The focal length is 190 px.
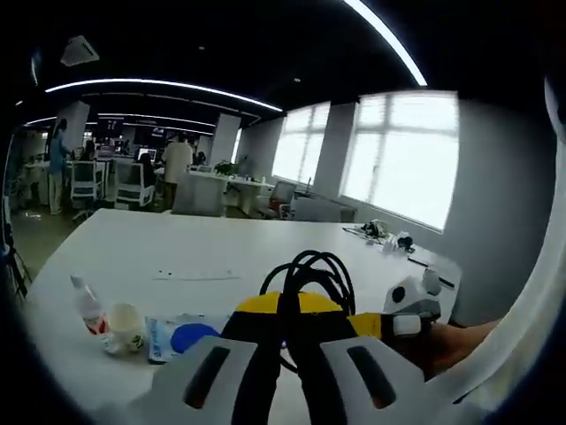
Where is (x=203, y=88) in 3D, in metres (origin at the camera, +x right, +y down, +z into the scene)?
(-1.844, -2.622, 3.107)

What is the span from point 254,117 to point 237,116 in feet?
1.858

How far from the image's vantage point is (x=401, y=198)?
2096mm

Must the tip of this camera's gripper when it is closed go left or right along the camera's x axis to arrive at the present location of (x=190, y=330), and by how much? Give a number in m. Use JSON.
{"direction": "left", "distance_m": 0.197}

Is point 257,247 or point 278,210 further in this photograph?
point 278,210

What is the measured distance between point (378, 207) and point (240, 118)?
5.215 meters

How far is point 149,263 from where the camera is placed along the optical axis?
1.490 ft

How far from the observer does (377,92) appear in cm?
229.3

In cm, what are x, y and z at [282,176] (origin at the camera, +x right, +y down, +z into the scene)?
(-15.6, -81.1, 446.3)

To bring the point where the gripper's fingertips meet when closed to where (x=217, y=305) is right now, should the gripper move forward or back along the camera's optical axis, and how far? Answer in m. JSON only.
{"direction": "forward", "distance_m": 0.279}

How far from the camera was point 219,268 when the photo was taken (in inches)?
22.38

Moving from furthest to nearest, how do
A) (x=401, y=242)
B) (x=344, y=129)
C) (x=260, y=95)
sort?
(x=260, y=95) > (x=344, y=129) > (x=401, y=242)

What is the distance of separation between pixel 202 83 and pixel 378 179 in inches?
161.32

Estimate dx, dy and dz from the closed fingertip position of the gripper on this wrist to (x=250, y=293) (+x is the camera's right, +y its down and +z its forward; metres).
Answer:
(-0.106, 0.185, 0.361)

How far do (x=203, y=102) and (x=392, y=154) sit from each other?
16.675 feet

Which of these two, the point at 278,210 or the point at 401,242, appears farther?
the point at 278,210

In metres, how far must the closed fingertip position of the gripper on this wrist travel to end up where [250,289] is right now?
0.435

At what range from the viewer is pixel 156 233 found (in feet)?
2.143

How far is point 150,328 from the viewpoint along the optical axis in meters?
0.228

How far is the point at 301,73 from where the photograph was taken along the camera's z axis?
2.717 m

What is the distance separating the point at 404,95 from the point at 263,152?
166.39 inches

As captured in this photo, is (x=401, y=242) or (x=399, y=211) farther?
(x=399, y=211)

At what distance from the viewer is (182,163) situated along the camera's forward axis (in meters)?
2.316

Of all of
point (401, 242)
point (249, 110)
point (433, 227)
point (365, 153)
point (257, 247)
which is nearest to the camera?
point (257, 247)

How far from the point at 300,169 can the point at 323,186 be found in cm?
90.9

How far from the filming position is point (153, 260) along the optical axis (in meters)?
0.475

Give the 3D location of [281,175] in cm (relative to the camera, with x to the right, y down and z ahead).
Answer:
(-17.9, -83.9, 449.5)
